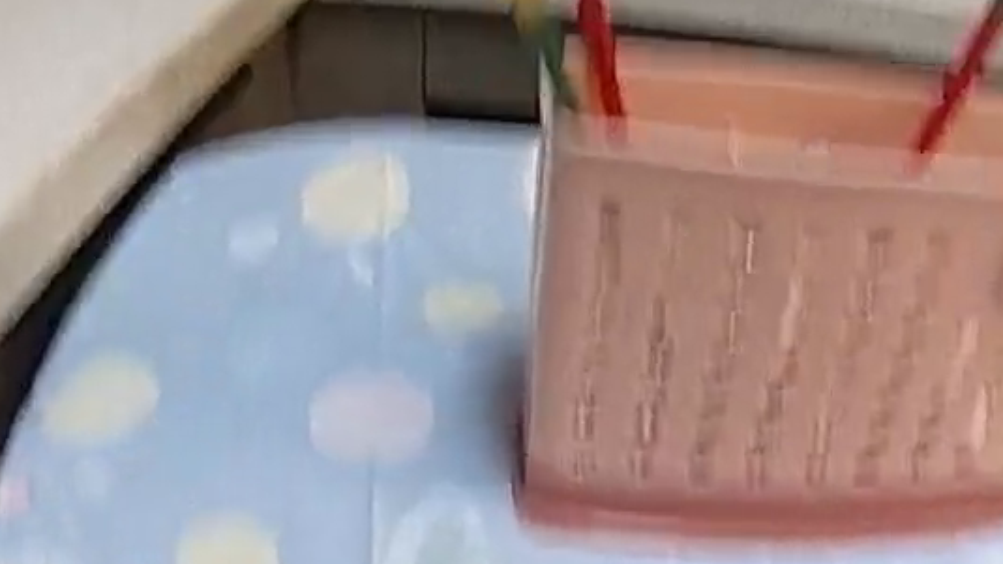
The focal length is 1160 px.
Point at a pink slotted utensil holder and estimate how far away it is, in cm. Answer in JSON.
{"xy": [793, 328], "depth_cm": 33.4}
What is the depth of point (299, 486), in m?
0.39
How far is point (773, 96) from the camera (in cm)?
34.6
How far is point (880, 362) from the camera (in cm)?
34.1
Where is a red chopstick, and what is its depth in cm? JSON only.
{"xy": [960, 90], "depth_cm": 34.3}
